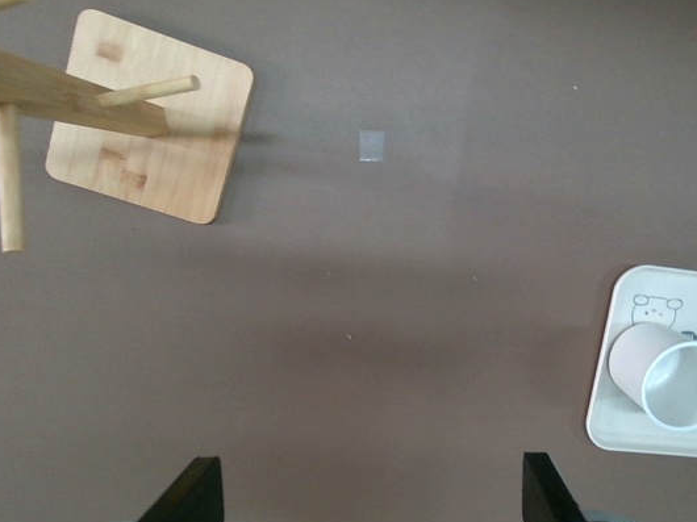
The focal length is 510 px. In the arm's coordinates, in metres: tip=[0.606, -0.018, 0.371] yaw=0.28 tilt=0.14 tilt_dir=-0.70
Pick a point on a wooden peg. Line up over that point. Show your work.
Wooden peg: at (180, 84)
Where the gripper would land: (370, 262)
Error right in the image ~ -0.112 m
Error up in the image ~ 0.149 m
Image right, in the arm's axes = (cos(yaw), sin(yaw)) = (cos(0.28), sin(0.28)) = (0.961, 0.276)
Image up, in the arm's axes = (-sin(yaw), cos(yaw)) = (-0.276, 0.961)
Move = error right * image right + error up * image up = -0.112 * (0.961, 0.276) + 0.149 * (-0.276, 0.961) = (-0.149, 0.112) m
New position = tip + move = (0.606, -0.018) + (-0.149, 0.112) = (0.457, 0.094) m
Length of the move = sqrt((-0.149)**2 + 0.112**2) = 0.186 m
Lined up already (within 0.02 m)? 0.186 >= 0.02, so no
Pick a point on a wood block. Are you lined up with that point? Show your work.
Wood block: at (174, 175)
Where the gripper would land: (370, 262)
Error right in the image ~ -0.186 m
Error up in the image ~ 0.094 m
Image right, in the arm's axes = (cos(yaw), sin(yaw)) = (cos(0.28), sin(0.28)) = (0.961, 0.276)
Image up, in the arm's axes = (-sin(yaw), cos(yaw)) = (-0.276, 0.961)
Move = error right * image right + error up * image up = -0.186 * (0.961, 0.276) + 0.094 * (-0.276, 0.961) = (-0.205, 0.039) m
New position = tip + move = (0.606, -0.018) + (-0.205, 0.039) = (0.401, 0.021) m
Length of the move = sqrt((-0.205)**2 + 0.039**2) = 0.209 m
Lined up (within 0.02 m)? 0.209 >= 0.02, so no
